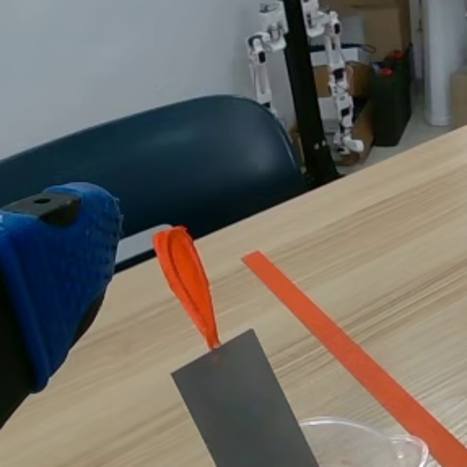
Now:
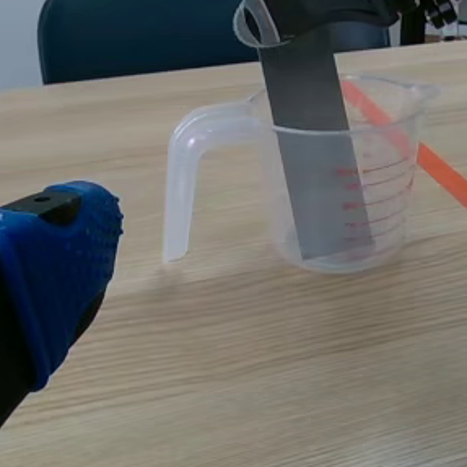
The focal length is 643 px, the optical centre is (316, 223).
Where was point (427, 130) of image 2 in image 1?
[383, 342]
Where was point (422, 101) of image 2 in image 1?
out of view
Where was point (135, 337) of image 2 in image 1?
out of view
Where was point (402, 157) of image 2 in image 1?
out of view
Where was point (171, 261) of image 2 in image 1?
out of view
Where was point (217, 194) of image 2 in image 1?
out of view
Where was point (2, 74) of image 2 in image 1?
out of view
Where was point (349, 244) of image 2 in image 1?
out of view
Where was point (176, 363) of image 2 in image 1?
out of view
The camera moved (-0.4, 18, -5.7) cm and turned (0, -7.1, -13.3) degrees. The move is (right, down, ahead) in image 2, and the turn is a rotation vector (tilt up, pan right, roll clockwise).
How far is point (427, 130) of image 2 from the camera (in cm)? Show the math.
Match in image 1: (383, 342)
Lens distortion: small
With the camera's turn undone = (383, 342) rotated by (0, 7.1, 13.3) degrees = (434, 366)
Disparity in y = 366 − 130 = 236 px
Pixels from centre = 366 − 223 = 143 px
Depth = (focal length × move down − pixels from centre × move ahead) ÷ disparity = (643 × 18 − 143 × (-5.7)) ÷ 236 = (11574 − (-815.1)) ÷ 236 = 12389.1 ÷ 236 = 52.5 cm
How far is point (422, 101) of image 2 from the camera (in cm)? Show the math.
Match in image 1: out of view, so can't triangulate
Depth by eye ≈ 32.2 cm
